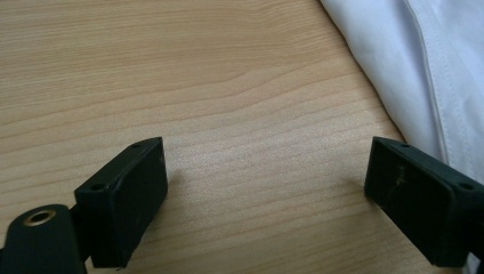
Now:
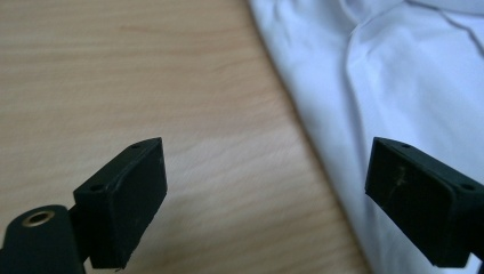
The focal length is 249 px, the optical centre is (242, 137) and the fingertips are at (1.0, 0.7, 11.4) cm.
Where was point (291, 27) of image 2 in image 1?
out of view
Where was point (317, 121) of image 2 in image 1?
[371, 46]
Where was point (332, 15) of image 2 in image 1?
out of view
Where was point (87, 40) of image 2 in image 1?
out of view
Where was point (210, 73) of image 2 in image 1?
[255, 13]
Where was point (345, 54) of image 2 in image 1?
out of view
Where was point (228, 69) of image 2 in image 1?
[274, 8]
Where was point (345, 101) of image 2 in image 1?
[402, 23]
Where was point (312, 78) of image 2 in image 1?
[363, 5]
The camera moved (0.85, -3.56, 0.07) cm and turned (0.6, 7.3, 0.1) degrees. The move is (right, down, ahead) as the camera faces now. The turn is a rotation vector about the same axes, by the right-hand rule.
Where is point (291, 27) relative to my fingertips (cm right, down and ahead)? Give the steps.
Match in image 1: out of view, so can't triangulate
Estimated depth ≈ 15.3 cm
Right of the camera = (x − centre x) × depth / focal length = (291 − 242) × 15.3 / 249 = 3.0 cm
Down from the camera = (y − centre y) × depth / focal length = (27 − 137) × 15.3 / 249 = -6.8 cm
From the fingertips = (right, down, depth) − fingertips = (3.0, -6.8, 15.3) − (1.0, 0.7, 11.4) = (2.0, -7.5, 3.9) cm
Is that point where the fingertips would close? no
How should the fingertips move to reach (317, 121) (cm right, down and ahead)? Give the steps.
Match in image 1: (371, 46)
Lens distortion: small
Corrected for the turn = (371, 46) rotated by (-0.6, -7.3, -0.1) degrees = (333, 54)
Shift in y = 54 − 121 = -67 px
Pixels from centre = 54 − 137 = -83 px
Depth = (focal length × move down − pixels from centre × move ahead) / shift = (249 × (-3.56) − (-83) × 0.07) / (-67) = (-886.44 − (-5.81)) / (-67) = -880.63 / (-67) = 13.1 cm
Right of the camera = (x − centre x) × depth / focal length = (317 − 242) × 13.1 / 249 = 3.9 cm
Down from the camera = (y − centre y) × depth / focal length = (121 − 137) × 13.1 / 249 = -0.8 cm
From the fingertips = (right, down, depth) − fingertips = (3.9, -0.8, 13.1) − (1.0, 0.7, 11.4) = (2.9, -1.5, 1.7) cm
Is that point where the fingertips would close? no
